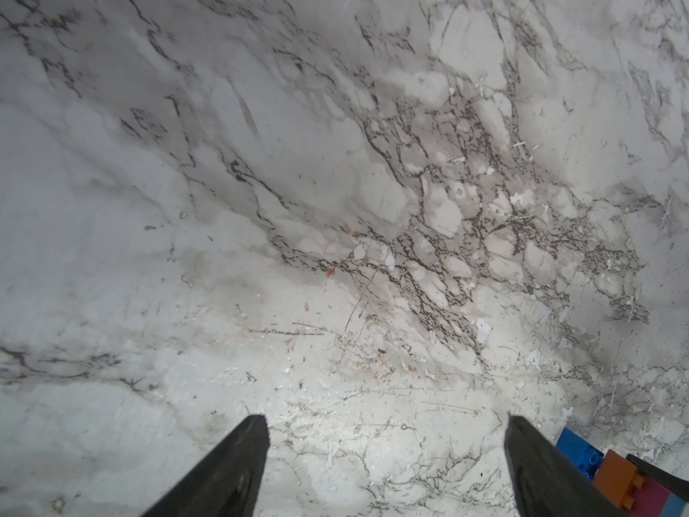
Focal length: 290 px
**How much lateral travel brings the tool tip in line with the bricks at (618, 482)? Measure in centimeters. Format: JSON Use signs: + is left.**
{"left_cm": -17.1}

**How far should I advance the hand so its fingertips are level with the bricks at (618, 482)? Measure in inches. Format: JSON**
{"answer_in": 2.3}

